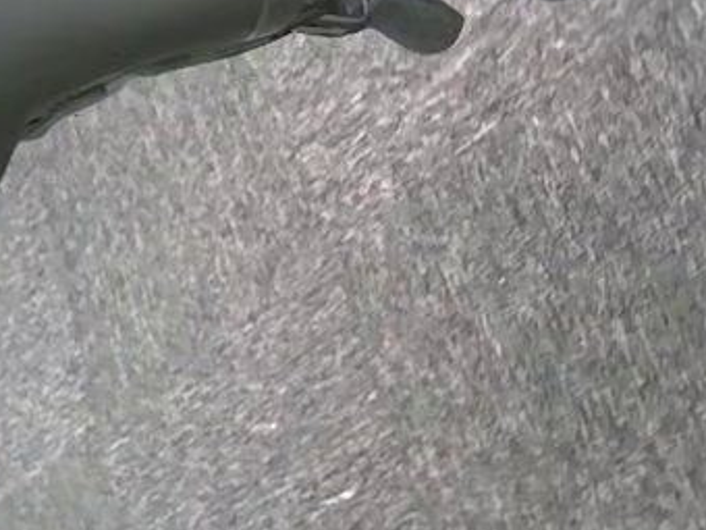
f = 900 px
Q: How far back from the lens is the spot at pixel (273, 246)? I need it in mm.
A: The depth is 854 mm.
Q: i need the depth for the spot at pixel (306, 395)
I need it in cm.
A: Roughly 82.3 cm.
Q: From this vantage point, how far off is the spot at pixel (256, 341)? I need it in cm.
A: 87.3 cm.
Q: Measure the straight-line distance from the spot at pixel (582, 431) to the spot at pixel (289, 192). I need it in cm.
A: Best guess: 35.8 cm.
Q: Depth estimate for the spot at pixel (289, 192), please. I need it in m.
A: 0.837 m, roughly.
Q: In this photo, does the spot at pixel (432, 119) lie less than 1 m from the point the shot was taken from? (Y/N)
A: Y
